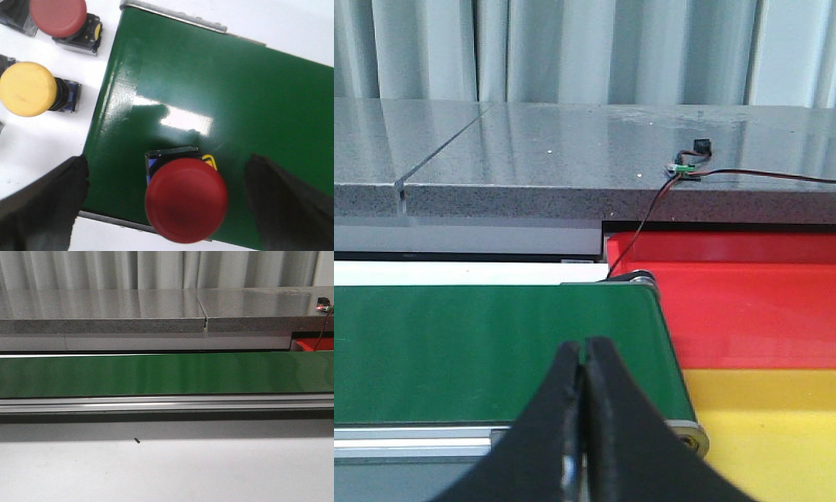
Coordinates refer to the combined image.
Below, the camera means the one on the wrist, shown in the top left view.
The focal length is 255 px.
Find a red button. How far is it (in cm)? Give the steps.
Position in the image: (185, 198)
Opposite edges: (145, 201), (227, 201)
Apparent size = 227 − 145 = 82 px
True size ≈ 4.1 cm
Distance = focal length × true size ÷ apparent size = 255 × 4.1 ÷ 82 = 12.8 cm
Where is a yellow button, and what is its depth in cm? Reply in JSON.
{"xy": [29, 88], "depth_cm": 17.7}
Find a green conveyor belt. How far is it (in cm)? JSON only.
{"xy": [219, 99], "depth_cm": 19.2}
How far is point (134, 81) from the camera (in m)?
0.187
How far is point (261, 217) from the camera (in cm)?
9.9
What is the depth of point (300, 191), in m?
0.078
